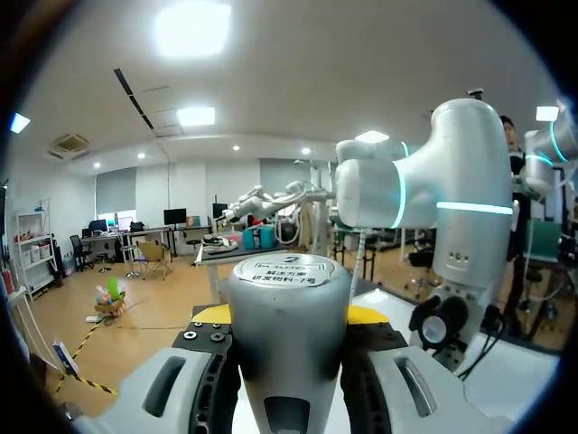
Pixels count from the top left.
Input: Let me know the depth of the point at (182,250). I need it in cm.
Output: Roughly 422.5 cm from the viewpoint.
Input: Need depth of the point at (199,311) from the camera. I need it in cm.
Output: That's 52.9 cm.
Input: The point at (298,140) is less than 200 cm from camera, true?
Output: no
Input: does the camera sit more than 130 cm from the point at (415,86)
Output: yes
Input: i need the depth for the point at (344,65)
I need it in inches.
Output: The point at (344,65) sits about 61.0 in away.
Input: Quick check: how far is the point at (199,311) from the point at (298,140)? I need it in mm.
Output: Roughly 4079 mm.
